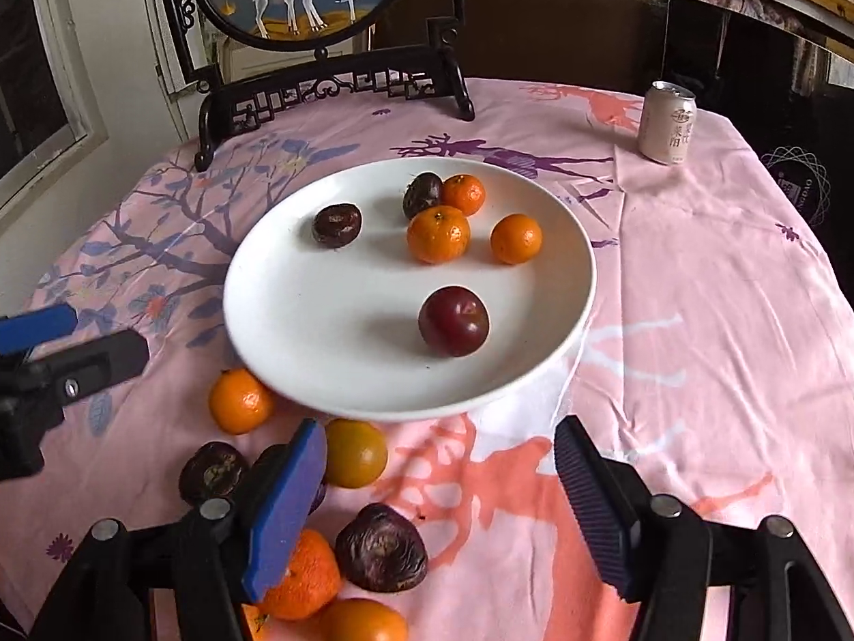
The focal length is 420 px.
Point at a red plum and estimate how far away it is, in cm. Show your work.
Location: (453, 320)
Opposite edges: (428, 297), (479, 347)
Apparent size = sqrt((479 - 428)^2 + (347 - 297)^2) = 71 px
Actual size: about 4.0 cm
Distance from the camera = focal length * actual size / apparent size = 420 * 4.0 / 71 = 23.7 cm
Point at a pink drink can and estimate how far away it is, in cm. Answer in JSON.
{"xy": [668, 122], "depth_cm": 38.5}
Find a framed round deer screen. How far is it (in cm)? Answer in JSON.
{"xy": [327, 83], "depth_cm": 51.8}
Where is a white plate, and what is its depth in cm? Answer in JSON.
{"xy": [286, 295], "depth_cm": 29.3}
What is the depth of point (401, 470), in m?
0.21
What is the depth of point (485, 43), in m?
1.01
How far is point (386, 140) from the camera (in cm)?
46.9
